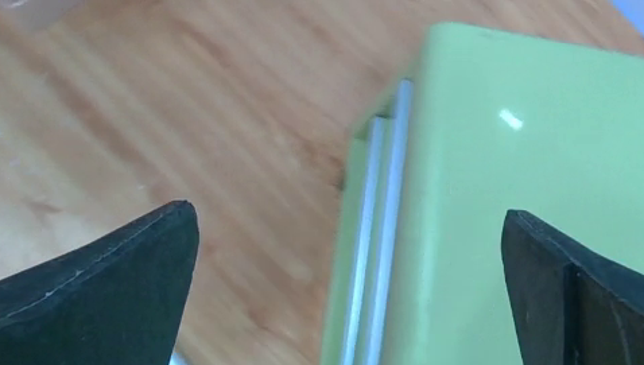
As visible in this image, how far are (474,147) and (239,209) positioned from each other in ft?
0.674

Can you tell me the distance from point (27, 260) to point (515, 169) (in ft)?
1.020

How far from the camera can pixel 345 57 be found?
0.472 metres

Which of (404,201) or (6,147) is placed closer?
(404,201)

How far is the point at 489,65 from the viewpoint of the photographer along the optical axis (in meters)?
0.285

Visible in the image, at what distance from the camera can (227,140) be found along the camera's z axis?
17.16 inches

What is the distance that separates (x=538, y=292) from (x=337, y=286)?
0.309 meters

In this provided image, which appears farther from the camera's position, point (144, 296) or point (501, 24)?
point (501, 24)

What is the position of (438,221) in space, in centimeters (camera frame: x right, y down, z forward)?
(5.5, 1.8, 26.7)

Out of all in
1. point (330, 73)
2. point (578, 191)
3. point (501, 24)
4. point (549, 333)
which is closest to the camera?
point (549, 333)

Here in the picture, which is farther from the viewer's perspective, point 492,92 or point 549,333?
point 492,92

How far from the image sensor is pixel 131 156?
0.418m

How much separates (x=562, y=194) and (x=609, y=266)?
7.37 inches

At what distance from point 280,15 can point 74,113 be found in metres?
0.172

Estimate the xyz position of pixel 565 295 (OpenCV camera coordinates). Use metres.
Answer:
(0.041, 0.019, 0.096)

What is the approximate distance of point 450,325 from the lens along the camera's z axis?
257mm

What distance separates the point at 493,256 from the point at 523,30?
12.88 inches

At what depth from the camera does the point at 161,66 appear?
43.7cm

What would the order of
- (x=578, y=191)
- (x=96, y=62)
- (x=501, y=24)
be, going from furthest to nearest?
1. (x=501, y=24)
2. (x=96, y=62)
3. (x=578, y=191)

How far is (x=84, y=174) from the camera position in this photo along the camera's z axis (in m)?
0.409

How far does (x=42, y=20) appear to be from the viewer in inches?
16.31

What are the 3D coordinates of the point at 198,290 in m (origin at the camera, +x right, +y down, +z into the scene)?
(-0.083, 0.073, 0.409)

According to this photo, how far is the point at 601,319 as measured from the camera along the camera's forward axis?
8.1 cm
